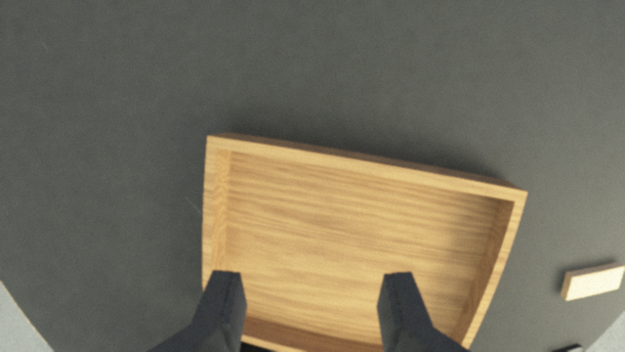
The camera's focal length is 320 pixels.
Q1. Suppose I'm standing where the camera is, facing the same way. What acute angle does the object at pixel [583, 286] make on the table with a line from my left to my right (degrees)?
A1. 4°

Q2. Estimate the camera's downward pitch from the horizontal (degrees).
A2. 74°

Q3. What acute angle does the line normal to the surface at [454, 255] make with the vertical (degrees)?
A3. 0°

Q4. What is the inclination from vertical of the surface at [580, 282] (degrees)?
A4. 89°

